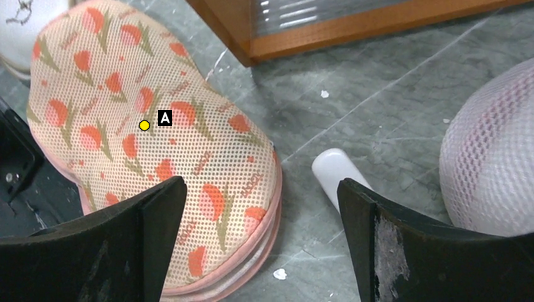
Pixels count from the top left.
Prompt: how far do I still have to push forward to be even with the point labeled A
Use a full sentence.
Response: Only counting the approach direction, the point labeled A is forward of the fingertip plane by 9.0 cm.

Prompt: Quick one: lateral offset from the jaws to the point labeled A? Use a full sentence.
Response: The horizontal offset in the image from the tool tip to the point labeled A is 10.7 cm left.

